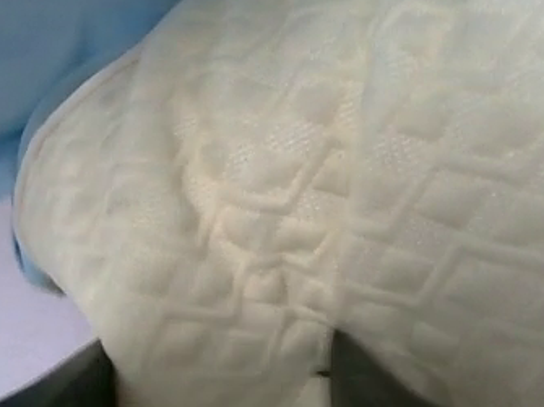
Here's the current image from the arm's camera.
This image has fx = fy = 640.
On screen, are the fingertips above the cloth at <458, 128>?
no
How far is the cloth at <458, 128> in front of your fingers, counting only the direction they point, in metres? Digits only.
0.009
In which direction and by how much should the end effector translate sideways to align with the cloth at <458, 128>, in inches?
right: 1.6
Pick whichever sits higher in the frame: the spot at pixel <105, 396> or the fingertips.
the fingertips
